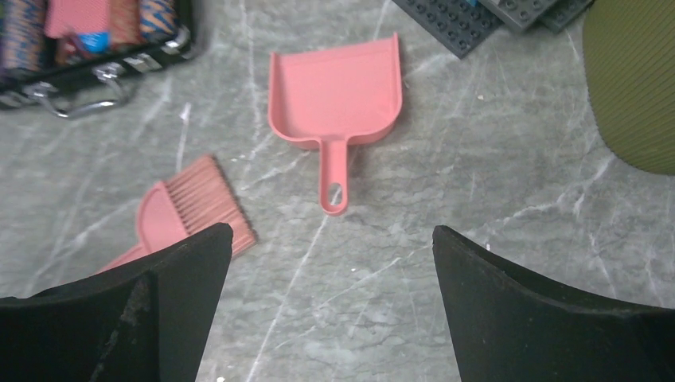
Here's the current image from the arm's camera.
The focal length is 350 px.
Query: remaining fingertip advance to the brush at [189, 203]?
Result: 5.9 inches
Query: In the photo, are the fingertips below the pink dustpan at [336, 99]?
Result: yes
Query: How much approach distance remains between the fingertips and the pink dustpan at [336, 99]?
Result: 9.4 inches
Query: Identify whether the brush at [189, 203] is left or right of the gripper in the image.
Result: left
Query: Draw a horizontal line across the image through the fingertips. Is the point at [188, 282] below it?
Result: yes
